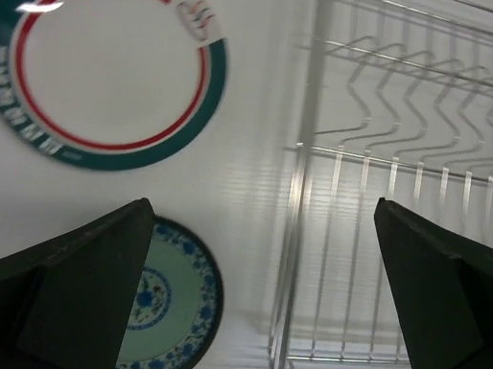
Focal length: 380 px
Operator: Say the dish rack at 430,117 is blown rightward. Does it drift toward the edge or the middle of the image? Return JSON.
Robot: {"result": "the edge"}
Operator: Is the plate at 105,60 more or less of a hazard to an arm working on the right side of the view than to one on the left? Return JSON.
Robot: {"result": "less"}
